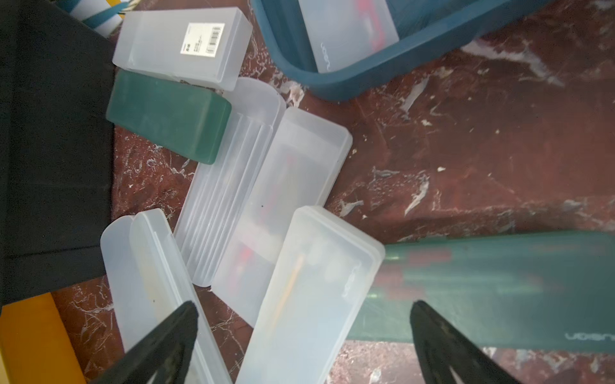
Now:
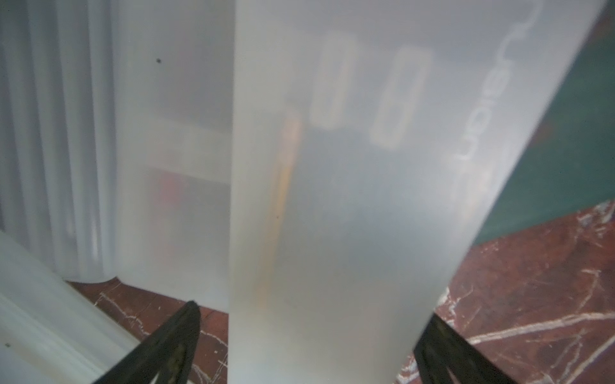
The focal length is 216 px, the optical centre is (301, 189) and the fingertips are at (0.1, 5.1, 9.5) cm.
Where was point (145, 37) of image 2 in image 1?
[261, 195]
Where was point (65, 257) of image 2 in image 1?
[190, 269]
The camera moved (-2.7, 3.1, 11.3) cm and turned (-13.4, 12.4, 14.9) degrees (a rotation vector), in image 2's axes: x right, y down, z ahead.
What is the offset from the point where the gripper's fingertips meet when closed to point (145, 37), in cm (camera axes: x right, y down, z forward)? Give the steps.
Match in image 1: (261, 195)
Lens distortion: small
With the camera's turn undone = (261, 195) rotated by (13.4, -12.4, -14.9) degrees = (205, 160)
Disparity in y = 160 - 37 = 123 px
Pixels from centre = 160 - 189 = -29 px
Depth = (focal length * move down - pixels from centre * move ahead) / disparity = (216 * 3.1 - (-29) * 11.3) / 123 = (669.6 - (-327.7)) / 123 = 997.3 / 123 = 8.1 cm
Right of the camera ≈ -5.9 cm
Down from the camera ≈ -5.3 cm
From the fingertips = (right, down, depth) - fingertips = (-5.9, -5.3, 8.1) - (0.1, 5.1, 9.5) = (-6.0, -10.4, -1.4) cm
Is that point where the fingertips would close? no
